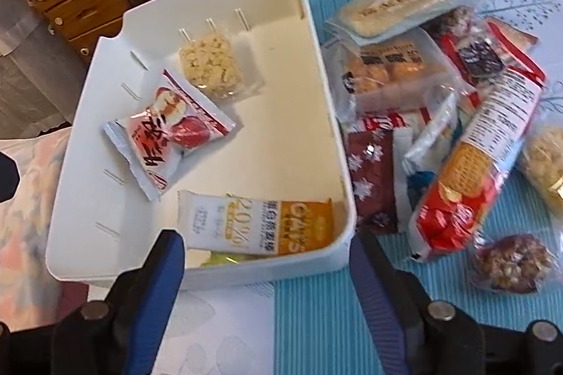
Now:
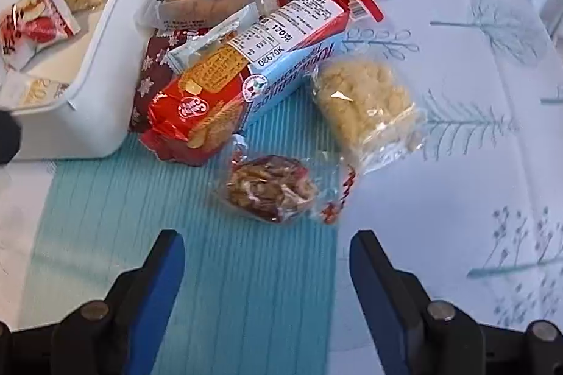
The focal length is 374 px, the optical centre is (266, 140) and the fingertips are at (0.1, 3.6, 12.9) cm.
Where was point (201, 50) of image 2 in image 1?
[431, 149]
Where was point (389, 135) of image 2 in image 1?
out of view
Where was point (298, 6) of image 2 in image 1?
[507, 91]
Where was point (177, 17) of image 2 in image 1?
[369, 107]
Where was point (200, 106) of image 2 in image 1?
[467, 213]
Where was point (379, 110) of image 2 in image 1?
out of view
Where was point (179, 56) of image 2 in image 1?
[413, 160]
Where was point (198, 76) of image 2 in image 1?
[454, 182]
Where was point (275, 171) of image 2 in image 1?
[525, 251]
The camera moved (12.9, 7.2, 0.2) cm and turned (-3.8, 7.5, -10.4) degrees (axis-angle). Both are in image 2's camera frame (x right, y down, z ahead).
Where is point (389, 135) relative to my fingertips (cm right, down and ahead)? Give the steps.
Match in image 1: out of view, so can't triangulate
Depth by eye ≈ 23.4 cm
Right of the camera ≈ 8.0 cm
Down from the camera ≈ -0.3 cm
Offset = (right, down, depth) - fingertips = (8.0, -0.3, 23.4) - (0.1, 3.6, 12.9) = (7.9, -3.9, 10.5) cm
Would the fingertips close on that exact spot? no
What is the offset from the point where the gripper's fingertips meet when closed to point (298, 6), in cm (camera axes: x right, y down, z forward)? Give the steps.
Match in image 1: (507, 91)
Lens distortion: too large to triangulate
Depth by eye ≈ 25.0 cm
Right of the camera ≈ 2.2 cm
Down from the camera ≈ -9.4 cm
Offset = (right, down, depth) - fingertips = (2.2, -9.4, 25.0) - (0.1, 3.6, 12.9) = (2.1, -13.0, 12.1) cm
Would the fingertips close on that exact spot? no
